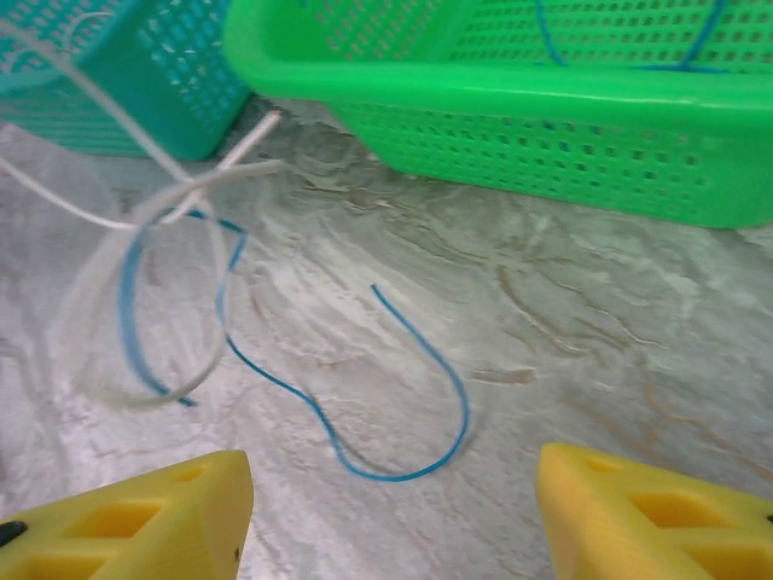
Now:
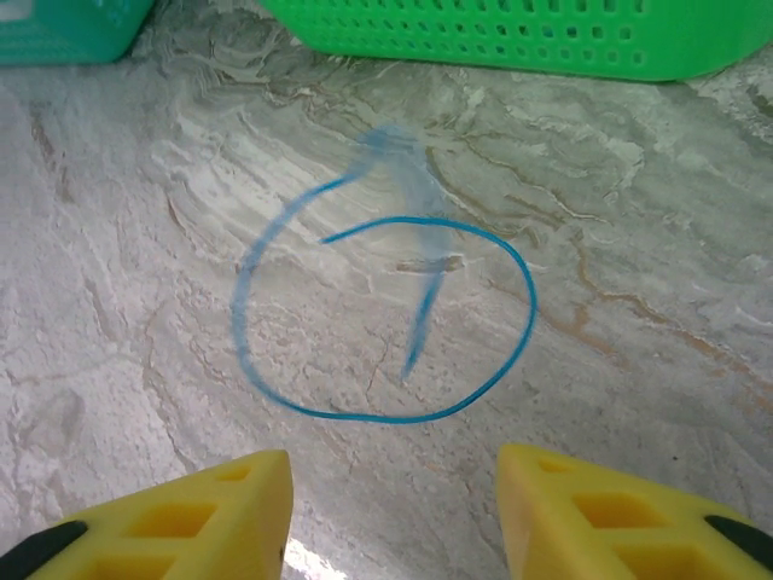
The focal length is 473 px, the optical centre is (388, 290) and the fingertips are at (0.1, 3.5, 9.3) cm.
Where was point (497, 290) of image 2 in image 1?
[568, 405]
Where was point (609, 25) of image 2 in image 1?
[663, 173]
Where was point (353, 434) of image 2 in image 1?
[434, 533]
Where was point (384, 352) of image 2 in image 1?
[463, 455]
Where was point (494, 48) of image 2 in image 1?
[558, 182]
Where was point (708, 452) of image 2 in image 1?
out of view
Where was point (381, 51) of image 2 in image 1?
[452, 175]
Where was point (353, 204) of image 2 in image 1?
[429, 312]
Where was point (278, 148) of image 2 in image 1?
[357, 252]
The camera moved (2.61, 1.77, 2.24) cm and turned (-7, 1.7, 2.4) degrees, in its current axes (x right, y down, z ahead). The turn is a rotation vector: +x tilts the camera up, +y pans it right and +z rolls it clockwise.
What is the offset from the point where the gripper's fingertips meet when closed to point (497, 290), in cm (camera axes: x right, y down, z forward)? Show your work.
Same point in image 1: (568, 405)
Lens distortion: small
Corrected for the turn = (568, 405) rotated by (7, -1.7, -2.4) degrees = (552, 337)
Disparity in x = 552 - 497 = 55 px
Pixels from centre = 552 - 388 = 164 px
Depth = (focal length * move right - pixels from centre * move ahead) / disparity = (473 * 2.61 - 164 * 2.24) / 55 = (1234.53 - 367.36) / 55 = 867.17 / 55 = 15.8 cm
Right of the camera = (x - centre x) * depth / focal length = (497 - 388) * 15.8 / 473 = 3.6 cm
Down from the camera = (y - centre y) * depth / focal length = (290 - 290) * 15.8 / 473 = 0.0 cm
Offset = (right, down, depth) - fingertips = (3.6, 0.0, 15.8) - (0.1, 3.5, 9.3) = (3.5, -3.5, 6.5) cm
Between the fingers? no
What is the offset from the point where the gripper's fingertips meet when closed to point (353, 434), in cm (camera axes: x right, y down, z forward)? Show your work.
Same point in image 1: (434, 533)
Lens distortion: small
Corrected for the turn = (434, 533) rotated by (7, -1.7, -2.4) degrees = (426, 462)
Disparity in x = 426 - 353 = 73 px
Pixels from centre = 426 - 388 = 38 px
Depth = (focal length * move right - pixels from centre * move ahead) / disparity = (473 * 2.61 - 38 * 2.24) / 73 = (1234.53 - 85.12) / 73 = 1149.41 / 73 = 15.7 cm
Right of the camera = (x - centre x) * depth / focal length = (353 - 388) * 15.7 / 473 = -1.2 cm
Down from the camera = (y - centre y) * depth / focal length = (434 - 290) * 15.7 / 473 = 4.8 cm
Offset = (right, down, depth) - fingertips = (-1.2, 4.8, 15.7) - (0.1, 3.5, 9.3) = (-1.3, 1.3, 6.4) cm
Between the fingers? no
